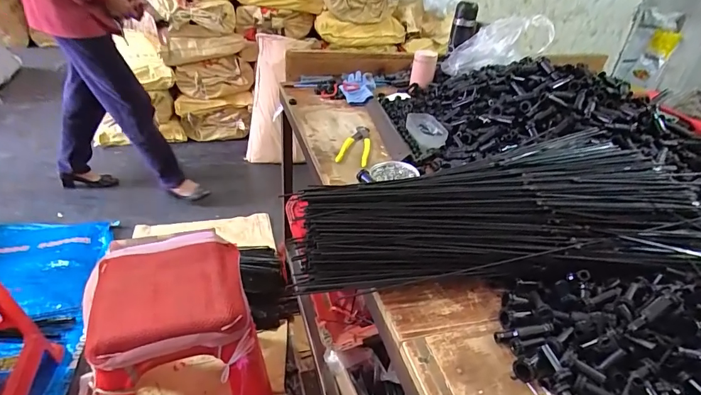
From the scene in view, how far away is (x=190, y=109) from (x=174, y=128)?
13.1 cm

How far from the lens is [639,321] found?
0.440m

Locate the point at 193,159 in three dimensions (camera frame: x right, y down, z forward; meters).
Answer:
(-0.805, -0.194, 2.117)

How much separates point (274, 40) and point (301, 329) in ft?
4.143

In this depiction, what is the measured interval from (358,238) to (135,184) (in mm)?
1658

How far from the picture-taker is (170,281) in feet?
2.888

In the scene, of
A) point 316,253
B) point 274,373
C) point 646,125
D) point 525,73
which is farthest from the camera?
point 274,373

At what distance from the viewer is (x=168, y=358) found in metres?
0.806

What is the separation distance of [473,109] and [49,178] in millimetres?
1816

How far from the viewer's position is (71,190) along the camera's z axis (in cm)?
179.5

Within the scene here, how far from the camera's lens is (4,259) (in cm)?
145.1

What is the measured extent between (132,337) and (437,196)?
60.3 cm

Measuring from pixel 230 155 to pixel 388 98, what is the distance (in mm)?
1454

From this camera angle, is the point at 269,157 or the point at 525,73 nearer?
the point at 525,73

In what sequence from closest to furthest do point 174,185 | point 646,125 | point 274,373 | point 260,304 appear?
1. point 646,125
2. point 274,373
3. point 260,304
4. point 174,185

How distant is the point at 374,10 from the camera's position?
200.1 centimetres

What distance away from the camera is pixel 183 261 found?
900 mm

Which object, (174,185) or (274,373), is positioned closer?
(274,373)

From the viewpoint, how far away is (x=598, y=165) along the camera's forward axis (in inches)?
23.65

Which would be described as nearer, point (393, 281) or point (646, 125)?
point (393, 281)

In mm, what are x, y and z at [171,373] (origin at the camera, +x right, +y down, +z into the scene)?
(-507, 498, 1174)

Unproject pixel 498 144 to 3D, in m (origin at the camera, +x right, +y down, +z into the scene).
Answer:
(0.287, -0.102, 0.803)

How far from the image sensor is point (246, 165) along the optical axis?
208.3cm
